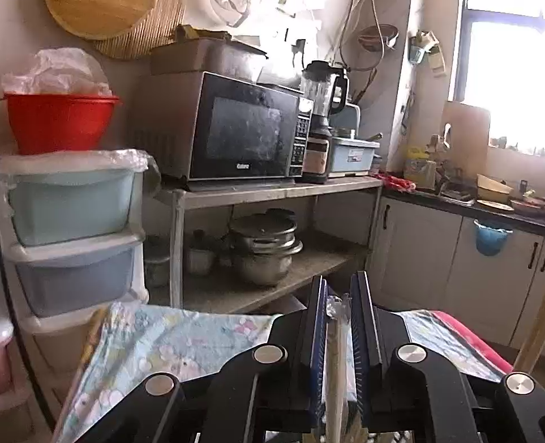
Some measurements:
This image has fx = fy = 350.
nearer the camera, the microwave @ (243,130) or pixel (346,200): microwave @ (243,130)
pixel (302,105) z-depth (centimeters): 106.6
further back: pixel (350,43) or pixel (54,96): pixel (350,43)
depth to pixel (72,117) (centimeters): 57.8
